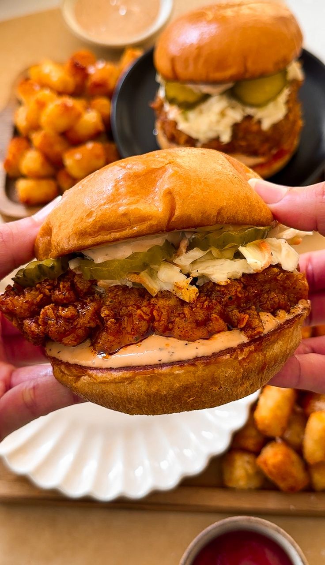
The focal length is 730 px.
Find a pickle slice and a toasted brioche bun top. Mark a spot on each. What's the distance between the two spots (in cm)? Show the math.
Pickle slice: pixel (126, 263), depth ≈ 31.5 cm
Toasted brioche bun top: pixel (152, 200), depth ≈ 30.3 cm
Difference across the image ≈ 2.8 cm
Depth difference = 31.5 - 30.3 = 1.2 cm
Straight-line distance = sqrt(difference across the image^2 + depth difference^2) = sqrt(2.8^2 + 1.2^2) = 3.0 cm
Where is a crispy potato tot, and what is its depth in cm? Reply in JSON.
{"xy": [283, 466], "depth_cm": 38.9}
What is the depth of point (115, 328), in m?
0.32
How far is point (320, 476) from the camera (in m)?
0.39
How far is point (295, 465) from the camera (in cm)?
39.5
